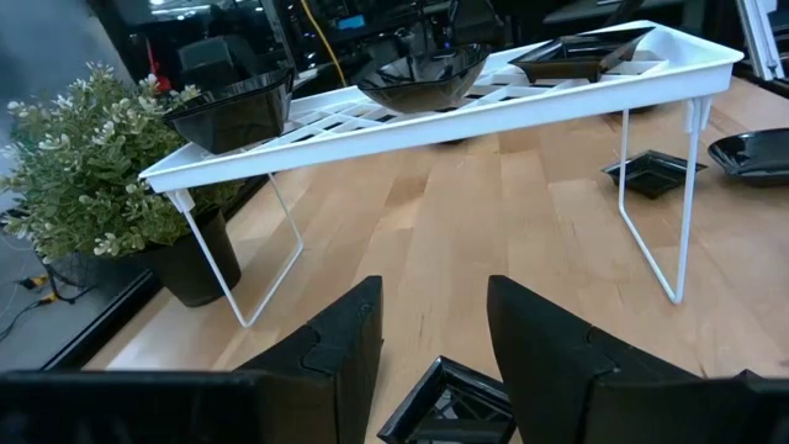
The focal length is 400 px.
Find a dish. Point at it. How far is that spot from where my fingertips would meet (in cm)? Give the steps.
Where the fingertips would meet: at (434, 295), depth: about 11.0 cm
Dish: at (421, 84), depth: about 22.2 cm
Ahead = object depth - fingertip depth = 22.2 - 11.0 = 11.2 cm
Right of the fingertips: about 0.3 cm
Down from the fingertips: about -9.8 cm
Straight-line distance = sqrt(ahead^2 + right^2 + down^2) = sqrt(11.2^2 + 0.3^2 + (-9.8)^2) = 14.9 cm
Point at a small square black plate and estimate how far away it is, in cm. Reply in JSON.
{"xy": [656, 170], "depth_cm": 36.3}
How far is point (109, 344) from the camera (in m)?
0.375
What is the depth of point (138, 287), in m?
0.431
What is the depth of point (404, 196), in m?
0.496
